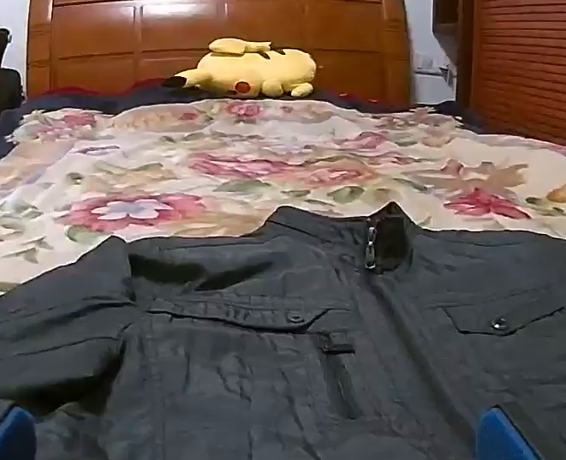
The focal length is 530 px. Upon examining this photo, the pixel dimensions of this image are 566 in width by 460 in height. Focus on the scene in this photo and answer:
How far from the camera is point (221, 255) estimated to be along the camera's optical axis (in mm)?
505

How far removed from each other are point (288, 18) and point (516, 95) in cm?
90.0

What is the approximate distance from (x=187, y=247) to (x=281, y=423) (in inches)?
9.98

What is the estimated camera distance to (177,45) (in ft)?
5.983

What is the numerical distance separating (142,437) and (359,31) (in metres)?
1.946

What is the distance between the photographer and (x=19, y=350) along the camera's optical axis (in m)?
0.329

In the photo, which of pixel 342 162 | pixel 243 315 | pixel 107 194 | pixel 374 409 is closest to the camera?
pixel 374 409

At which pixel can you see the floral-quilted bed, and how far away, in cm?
(125, 173), 94.7 cm

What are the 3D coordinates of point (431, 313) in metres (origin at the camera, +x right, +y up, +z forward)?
(0.128, -0.071, 0.438)

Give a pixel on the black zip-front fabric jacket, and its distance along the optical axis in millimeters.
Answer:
[263,414], 301 millimeters

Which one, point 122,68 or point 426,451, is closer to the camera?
point 426,451

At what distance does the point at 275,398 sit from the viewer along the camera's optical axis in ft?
1.041

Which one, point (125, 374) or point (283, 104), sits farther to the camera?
point (283, 104)

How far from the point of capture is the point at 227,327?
0.394 m

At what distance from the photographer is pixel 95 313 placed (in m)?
0.374

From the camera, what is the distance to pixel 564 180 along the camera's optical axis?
0.830 meters

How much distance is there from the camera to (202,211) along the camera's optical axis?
28.84 inches

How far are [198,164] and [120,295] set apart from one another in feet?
2.191

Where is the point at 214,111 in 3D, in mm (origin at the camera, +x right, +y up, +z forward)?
(-209, 366, 1590)
